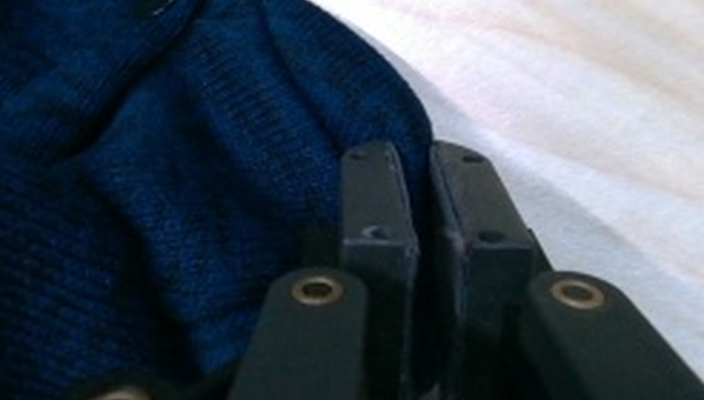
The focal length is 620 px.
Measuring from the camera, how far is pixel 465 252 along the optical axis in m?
0.07

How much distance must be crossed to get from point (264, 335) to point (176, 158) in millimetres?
45

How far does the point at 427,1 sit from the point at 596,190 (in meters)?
0.05

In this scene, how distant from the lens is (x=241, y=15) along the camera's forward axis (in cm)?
11.3

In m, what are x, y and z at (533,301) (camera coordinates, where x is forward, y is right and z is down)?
(0.067, 0.019, 0.011)

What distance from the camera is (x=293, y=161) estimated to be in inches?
3.84

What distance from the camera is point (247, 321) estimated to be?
0.09 m

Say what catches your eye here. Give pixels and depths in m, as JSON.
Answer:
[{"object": "knit", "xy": [1, 232], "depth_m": 0.082}]

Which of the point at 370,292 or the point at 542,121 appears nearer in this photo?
the point at 370,292

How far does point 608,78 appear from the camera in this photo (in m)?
0.12

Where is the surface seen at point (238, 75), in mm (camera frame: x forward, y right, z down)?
(104, -19, -21)

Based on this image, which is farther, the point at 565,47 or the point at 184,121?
the point at 565,47

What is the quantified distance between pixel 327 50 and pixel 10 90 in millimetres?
59

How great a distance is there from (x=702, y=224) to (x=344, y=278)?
0.262 feet

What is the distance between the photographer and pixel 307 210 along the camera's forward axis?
9.7 centimetres

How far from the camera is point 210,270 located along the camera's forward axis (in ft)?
0.30

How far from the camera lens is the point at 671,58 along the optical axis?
125 millimetres

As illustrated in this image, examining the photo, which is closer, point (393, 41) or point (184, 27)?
point (184, 27)
